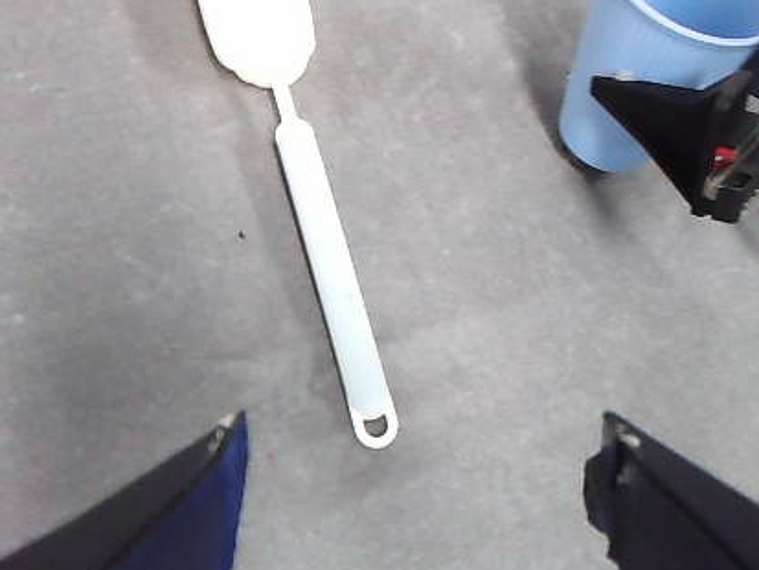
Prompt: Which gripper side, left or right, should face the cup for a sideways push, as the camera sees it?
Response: Right.

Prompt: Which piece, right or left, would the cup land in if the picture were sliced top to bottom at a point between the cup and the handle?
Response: Right.

